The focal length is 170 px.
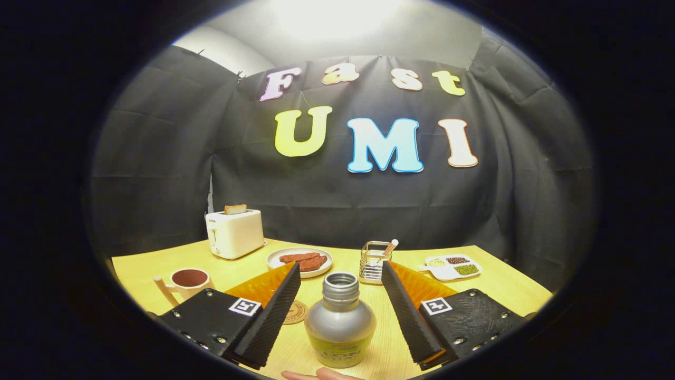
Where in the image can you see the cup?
[187, 281]

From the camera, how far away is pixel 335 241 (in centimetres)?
75.4

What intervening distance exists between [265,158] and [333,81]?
0.664 m

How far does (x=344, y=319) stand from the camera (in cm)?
10.1

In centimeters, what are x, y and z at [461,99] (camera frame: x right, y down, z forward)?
(70.8, -65.8, 66.5)

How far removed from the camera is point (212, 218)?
41.6 centimetres

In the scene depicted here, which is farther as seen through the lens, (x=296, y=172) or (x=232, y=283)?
(x=296, y=172)

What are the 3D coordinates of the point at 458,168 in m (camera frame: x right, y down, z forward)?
(0.539, -0.150, 0.656)

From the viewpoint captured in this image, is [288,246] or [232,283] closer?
[232,283]

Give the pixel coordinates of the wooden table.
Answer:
(506, 287)

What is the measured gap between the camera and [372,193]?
0.735 m

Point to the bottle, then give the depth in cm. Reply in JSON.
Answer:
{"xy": [340, 322], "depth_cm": 9.9}

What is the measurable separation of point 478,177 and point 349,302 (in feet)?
2.801

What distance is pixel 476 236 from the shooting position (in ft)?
2.042

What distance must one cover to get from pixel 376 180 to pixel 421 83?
2.456 ft

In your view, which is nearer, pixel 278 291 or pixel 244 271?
pixel 278 291

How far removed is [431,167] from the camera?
2.265ft

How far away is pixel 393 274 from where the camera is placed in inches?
4.65

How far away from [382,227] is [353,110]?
66.5cm

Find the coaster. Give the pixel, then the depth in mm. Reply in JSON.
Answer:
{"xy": [296, 312], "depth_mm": 229}

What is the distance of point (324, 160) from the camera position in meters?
0.779
